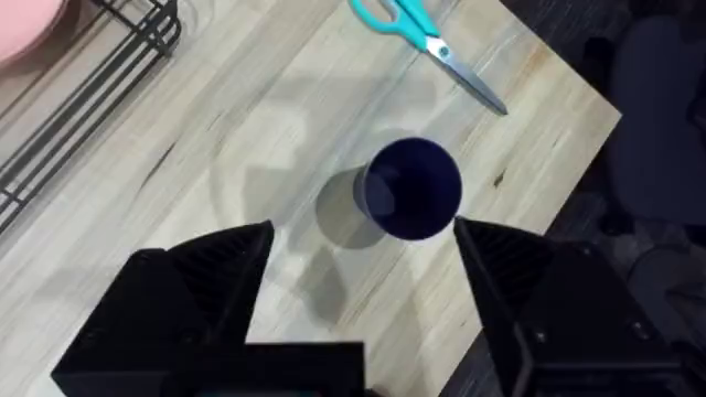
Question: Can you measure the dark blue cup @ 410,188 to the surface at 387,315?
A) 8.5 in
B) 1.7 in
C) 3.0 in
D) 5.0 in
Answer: D

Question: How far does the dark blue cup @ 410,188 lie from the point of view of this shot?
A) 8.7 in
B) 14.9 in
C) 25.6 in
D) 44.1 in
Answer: B

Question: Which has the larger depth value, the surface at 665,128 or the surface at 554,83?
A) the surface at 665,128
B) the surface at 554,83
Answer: A

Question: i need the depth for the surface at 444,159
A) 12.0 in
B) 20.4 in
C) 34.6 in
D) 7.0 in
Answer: A

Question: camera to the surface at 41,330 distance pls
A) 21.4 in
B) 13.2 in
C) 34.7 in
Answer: B

